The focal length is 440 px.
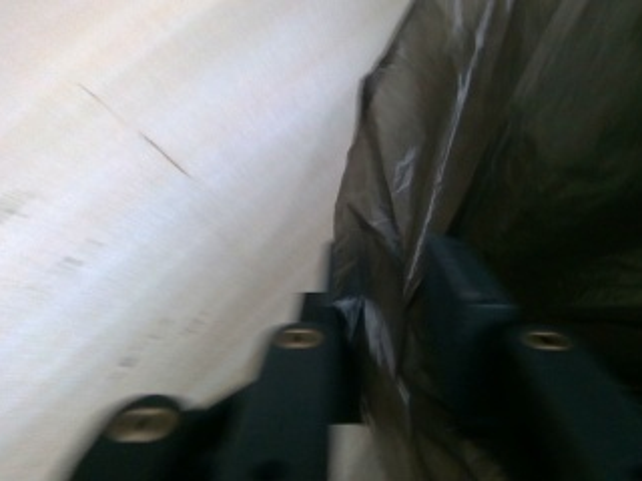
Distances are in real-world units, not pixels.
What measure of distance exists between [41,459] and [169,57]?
0.432 feet

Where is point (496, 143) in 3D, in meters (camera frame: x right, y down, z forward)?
(0.063, -0.035, 0.151)

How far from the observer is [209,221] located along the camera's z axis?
0.470ft

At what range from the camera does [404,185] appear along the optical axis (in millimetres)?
138

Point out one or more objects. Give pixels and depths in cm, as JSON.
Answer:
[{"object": "bag", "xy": [384, 301], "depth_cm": 11.2}]

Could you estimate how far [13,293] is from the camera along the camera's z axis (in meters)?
0.131

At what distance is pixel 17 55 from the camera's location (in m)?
0.155

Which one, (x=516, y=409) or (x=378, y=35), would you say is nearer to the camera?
(x=516, y=409)

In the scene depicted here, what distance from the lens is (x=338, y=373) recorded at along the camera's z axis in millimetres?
66

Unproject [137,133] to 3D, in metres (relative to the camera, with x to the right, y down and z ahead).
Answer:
(-0.061, -0.036, 0.150)

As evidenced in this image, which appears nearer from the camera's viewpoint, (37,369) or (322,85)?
(37,369)

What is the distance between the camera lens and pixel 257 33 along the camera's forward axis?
0.169 meters

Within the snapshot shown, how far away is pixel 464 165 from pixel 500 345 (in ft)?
0.278

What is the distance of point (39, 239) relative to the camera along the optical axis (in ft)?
0.446

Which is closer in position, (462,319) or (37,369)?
(462,319)

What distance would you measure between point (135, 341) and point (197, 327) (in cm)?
1.7

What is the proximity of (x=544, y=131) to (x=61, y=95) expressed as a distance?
0.554 ft

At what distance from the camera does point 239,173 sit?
0.491 feet
